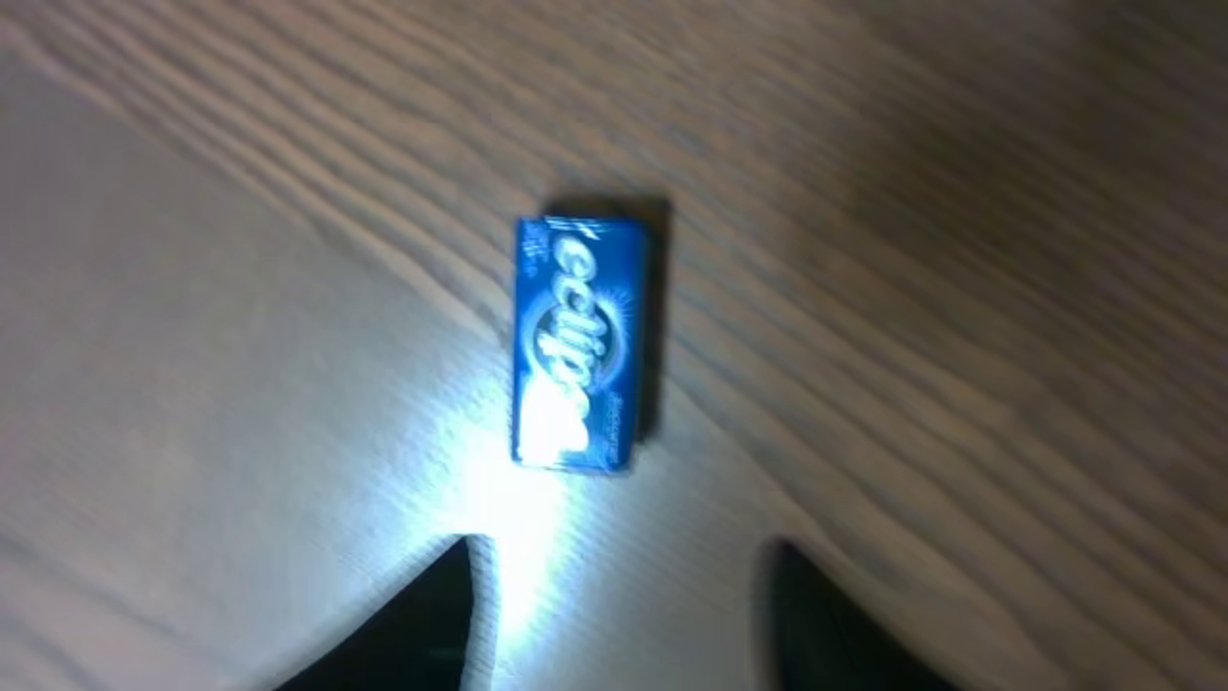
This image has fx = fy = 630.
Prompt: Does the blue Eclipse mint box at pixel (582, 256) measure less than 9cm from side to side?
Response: yes

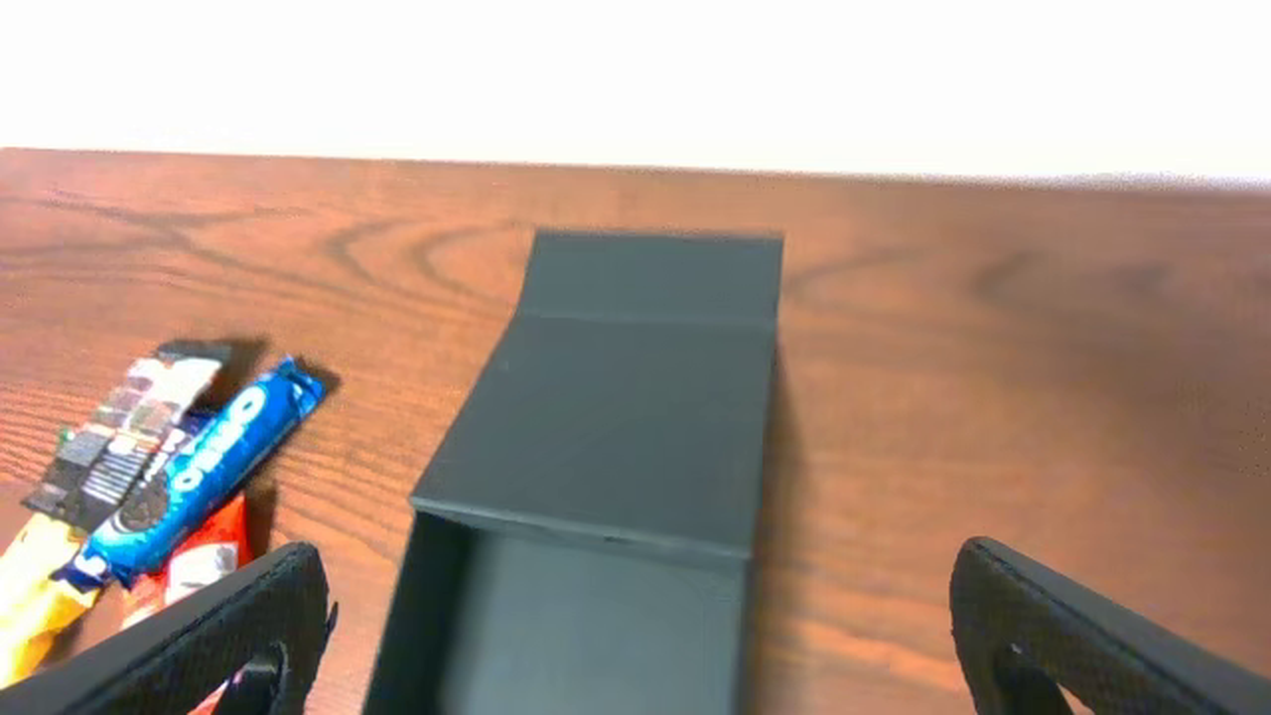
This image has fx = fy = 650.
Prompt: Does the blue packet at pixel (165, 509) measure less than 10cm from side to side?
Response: yes

